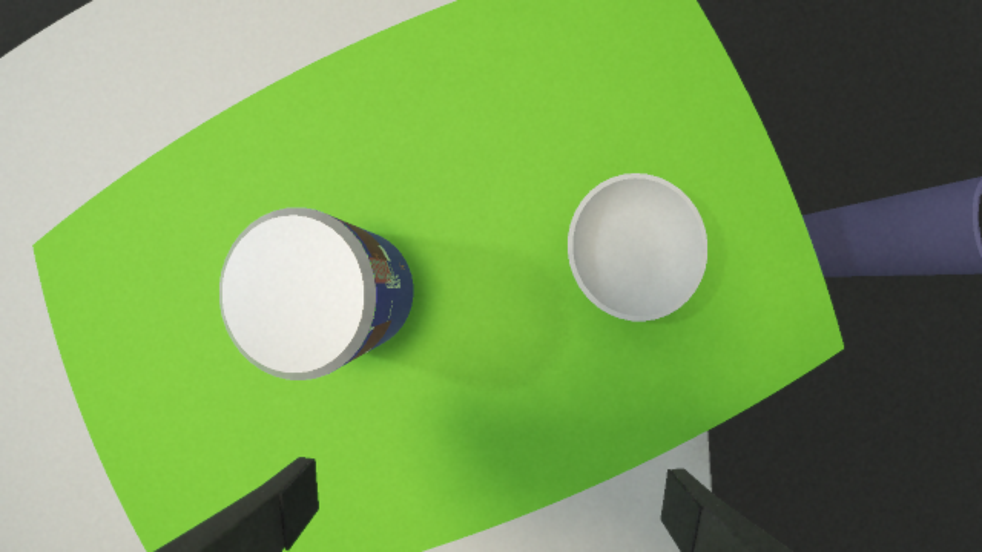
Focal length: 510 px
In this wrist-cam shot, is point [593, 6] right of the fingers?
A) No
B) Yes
B)
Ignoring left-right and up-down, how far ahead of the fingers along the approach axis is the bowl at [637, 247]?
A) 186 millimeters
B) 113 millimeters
A)
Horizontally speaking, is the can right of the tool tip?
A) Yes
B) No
B)
